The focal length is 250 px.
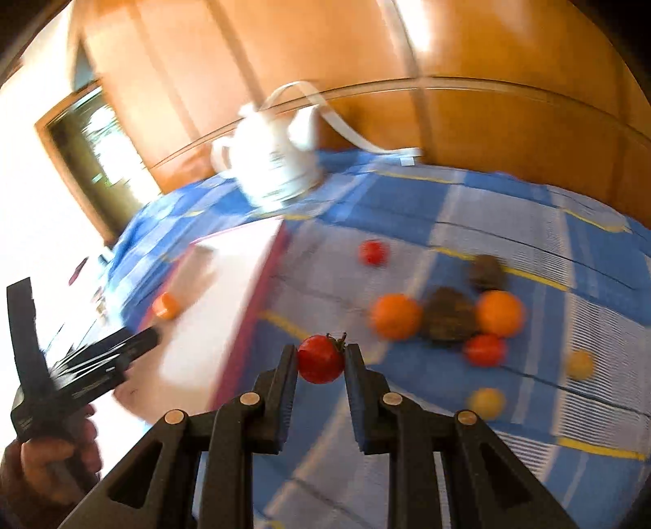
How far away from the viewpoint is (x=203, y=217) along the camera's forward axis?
49.8 cm

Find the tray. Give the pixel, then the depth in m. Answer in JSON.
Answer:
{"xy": [261, 301], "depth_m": 0.268}

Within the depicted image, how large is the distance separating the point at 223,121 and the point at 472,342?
795 millimetres

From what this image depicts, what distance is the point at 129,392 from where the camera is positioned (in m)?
0.243

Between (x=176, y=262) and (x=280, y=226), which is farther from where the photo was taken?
(x=176, y=262)

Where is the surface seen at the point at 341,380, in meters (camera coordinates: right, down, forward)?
(0.017, 0.078, 0.193)

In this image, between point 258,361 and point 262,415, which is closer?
point 262,415

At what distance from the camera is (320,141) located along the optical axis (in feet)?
1.688

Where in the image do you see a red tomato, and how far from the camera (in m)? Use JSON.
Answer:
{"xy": [320, 359], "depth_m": 0.113}

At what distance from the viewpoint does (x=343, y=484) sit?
0.134 metres

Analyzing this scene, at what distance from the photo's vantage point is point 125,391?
24.0cm

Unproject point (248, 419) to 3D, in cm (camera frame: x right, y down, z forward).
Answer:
(-2.2, 4.1, 6.6)

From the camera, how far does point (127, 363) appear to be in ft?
0.474

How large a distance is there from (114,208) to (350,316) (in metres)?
4.483

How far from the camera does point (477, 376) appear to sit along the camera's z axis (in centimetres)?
16.0

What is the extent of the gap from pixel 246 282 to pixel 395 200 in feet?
0.773

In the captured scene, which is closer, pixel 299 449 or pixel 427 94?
pixel 299 449

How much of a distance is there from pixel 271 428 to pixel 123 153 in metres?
4.688

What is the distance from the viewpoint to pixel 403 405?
7.0 centimetres
